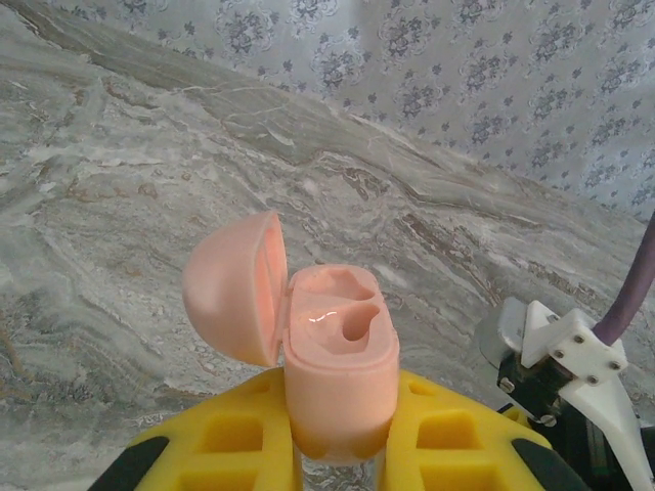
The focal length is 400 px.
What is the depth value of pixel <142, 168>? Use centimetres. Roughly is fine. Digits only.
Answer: 31
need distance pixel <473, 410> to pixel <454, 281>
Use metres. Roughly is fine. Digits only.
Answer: 0.31
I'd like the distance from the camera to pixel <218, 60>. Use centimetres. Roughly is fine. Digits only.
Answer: 48
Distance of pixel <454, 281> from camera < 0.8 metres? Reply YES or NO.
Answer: YES
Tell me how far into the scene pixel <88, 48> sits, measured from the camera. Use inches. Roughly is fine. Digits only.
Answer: 15
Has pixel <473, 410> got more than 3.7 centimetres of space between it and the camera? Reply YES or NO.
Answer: YES
